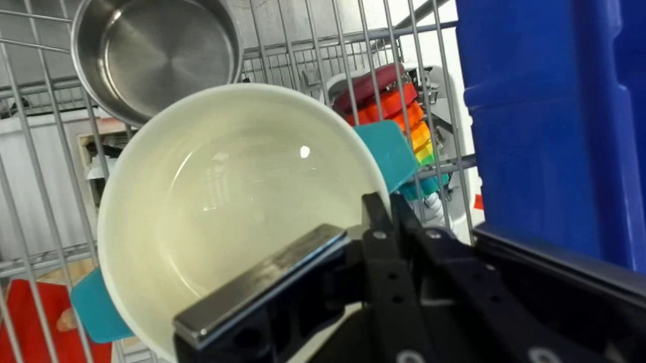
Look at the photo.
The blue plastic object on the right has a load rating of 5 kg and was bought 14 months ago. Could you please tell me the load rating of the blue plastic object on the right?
The blue plastic object has a load rating of 5 kg.
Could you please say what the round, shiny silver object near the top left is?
It is an empty metal vessel that looks like a small pot or bowl.
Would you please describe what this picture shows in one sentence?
A black gripper reaches over the rim of a cream-lined round container with teal handles, beside a shiny metal vessel and a wire rack, with a blue plastic object on the right.
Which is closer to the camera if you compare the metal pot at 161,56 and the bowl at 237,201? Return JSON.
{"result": "bowl"}
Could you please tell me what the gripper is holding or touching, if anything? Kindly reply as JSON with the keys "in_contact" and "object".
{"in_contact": true, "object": "round container with a cream interior and teal handles"}
